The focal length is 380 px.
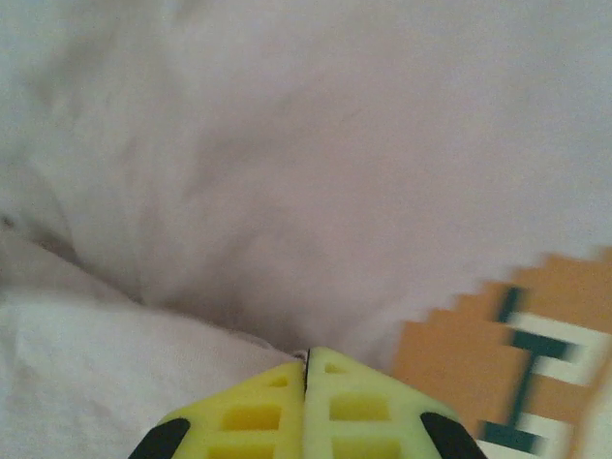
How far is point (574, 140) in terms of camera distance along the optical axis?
0.111m

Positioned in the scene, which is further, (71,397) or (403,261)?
(71,397)

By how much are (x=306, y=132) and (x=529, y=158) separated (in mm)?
67

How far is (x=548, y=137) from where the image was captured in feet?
0.367

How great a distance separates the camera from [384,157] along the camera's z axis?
11.7cm

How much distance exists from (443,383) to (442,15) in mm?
116

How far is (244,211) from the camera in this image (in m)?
0.123

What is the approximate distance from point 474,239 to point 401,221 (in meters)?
0.024

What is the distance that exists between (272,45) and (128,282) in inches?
3.73

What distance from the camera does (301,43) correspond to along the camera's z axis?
11.4 centimetres

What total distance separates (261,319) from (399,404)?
0.248 feet

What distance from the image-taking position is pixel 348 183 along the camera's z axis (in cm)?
11.9

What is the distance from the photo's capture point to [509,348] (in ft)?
0.412

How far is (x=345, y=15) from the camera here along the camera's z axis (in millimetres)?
111

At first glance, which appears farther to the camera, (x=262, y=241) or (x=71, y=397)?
(x=71, y=397)

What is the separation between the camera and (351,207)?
120 millimetres

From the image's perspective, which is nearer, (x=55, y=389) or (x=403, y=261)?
(x=403, y=261)

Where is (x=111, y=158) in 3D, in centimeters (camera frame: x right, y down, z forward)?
(-6.5, -2.4, 12.6)

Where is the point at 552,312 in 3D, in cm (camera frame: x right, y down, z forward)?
(7.9, 2.7, 12.2)

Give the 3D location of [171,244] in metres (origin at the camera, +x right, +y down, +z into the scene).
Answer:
(-0.046, 0.005, 0.129)

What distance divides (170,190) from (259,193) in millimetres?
30
